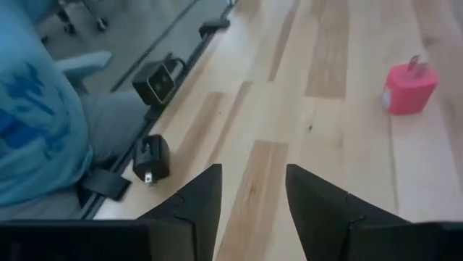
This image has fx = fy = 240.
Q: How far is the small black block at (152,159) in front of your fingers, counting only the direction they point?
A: 0.116 m.
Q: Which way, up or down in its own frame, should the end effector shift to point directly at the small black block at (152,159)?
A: Down.
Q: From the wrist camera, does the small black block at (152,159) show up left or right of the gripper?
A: Left.
